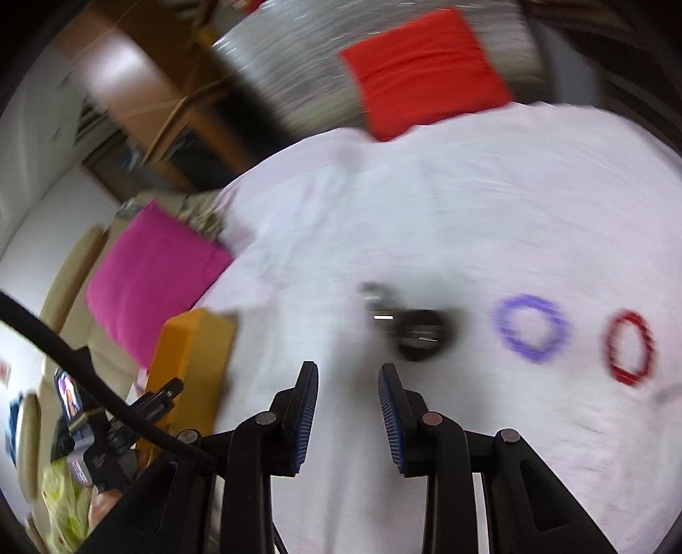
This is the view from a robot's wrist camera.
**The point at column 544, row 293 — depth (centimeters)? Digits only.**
16.9

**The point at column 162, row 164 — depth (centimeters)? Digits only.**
80.6

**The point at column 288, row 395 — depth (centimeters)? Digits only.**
9.6

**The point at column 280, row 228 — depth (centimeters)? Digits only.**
52.1

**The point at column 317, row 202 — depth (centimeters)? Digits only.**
47.3

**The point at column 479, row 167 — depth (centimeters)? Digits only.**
29.2

